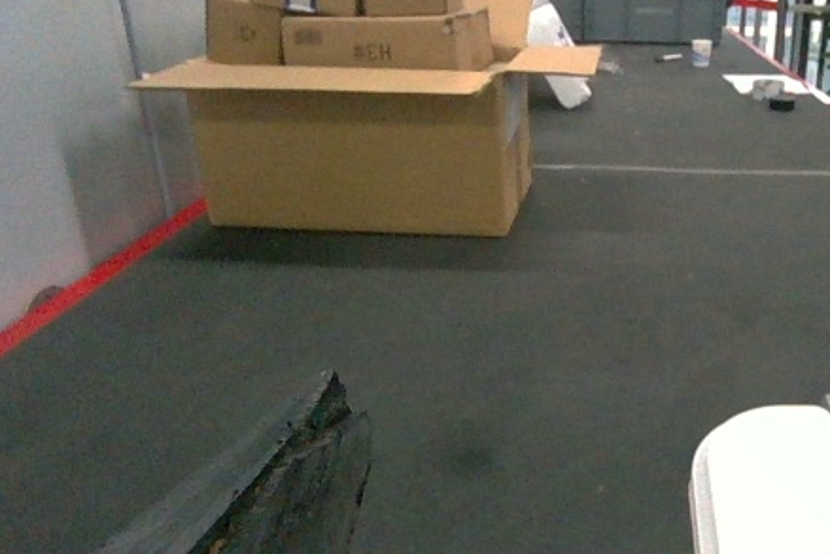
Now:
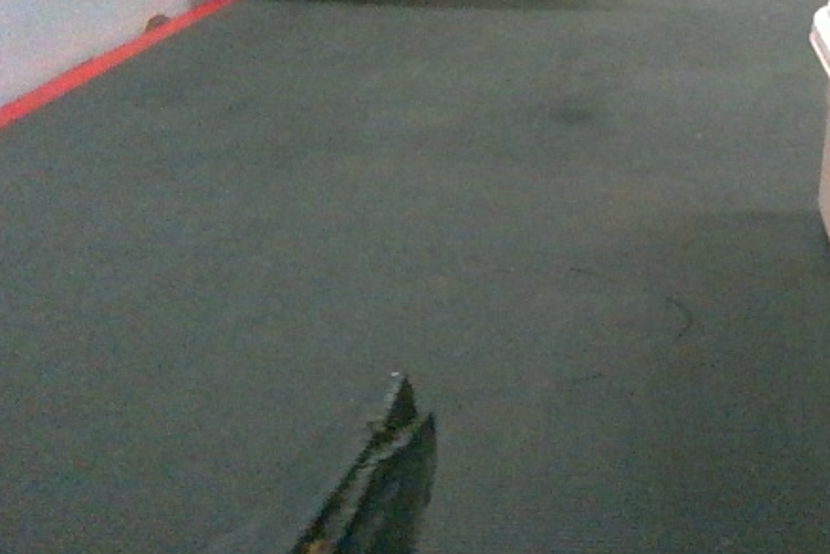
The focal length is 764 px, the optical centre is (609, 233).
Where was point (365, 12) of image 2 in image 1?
[273, 278]
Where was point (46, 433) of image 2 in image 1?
out of view
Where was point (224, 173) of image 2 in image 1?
out of view
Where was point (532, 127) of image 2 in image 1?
[418, 479]
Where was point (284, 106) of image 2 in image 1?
[148, 445]
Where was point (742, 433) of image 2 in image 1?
out of view
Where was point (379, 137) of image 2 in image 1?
hidden
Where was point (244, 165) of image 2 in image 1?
out of view
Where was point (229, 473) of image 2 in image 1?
out of view
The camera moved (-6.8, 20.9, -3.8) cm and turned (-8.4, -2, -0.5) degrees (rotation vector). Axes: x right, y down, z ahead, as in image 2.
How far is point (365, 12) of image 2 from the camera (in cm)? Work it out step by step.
Same point in image 1: (273, 278)
Lens distortion: small
With the camera's turn undone = (273, 278) rotated by (8.4, 2, 0.5) degrees = (304, 163)
Disparity in y = 163 − 12 = 151 px
Pixels from centre = 163 − 233 = -70 px
Depth = (focal length × move down − pixels from centre × move ahead) ÷ disparity = (764 × 20.9 − (-70) × (-3.8)) ÷ 151 = (15967.6 − 266) ÷ 151 = 15701.6 ÷ 151 = 104.0 cm
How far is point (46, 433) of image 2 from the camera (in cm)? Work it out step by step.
Same point in image 1: out of view, so can't triangulate
Depth by eye ≈ 38.0 cm
